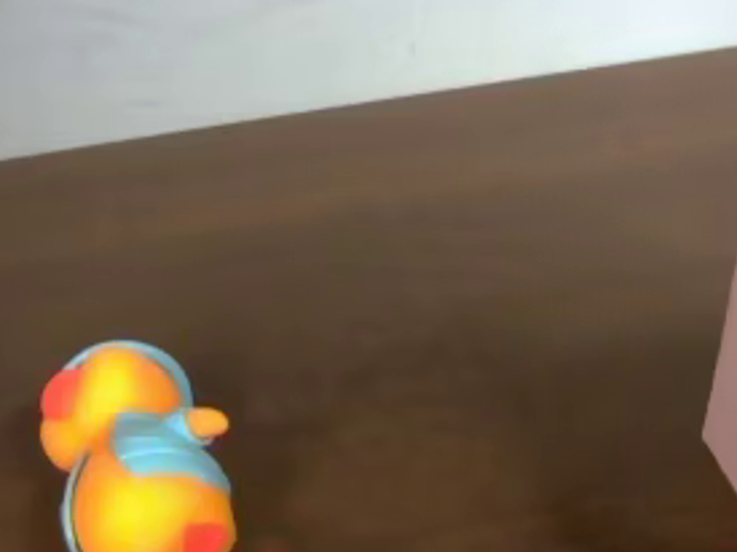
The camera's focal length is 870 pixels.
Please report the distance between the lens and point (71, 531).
about 0.275 metres
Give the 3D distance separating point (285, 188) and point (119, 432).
about 0.267 metres
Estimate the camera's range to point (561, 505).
about 0.308 metres
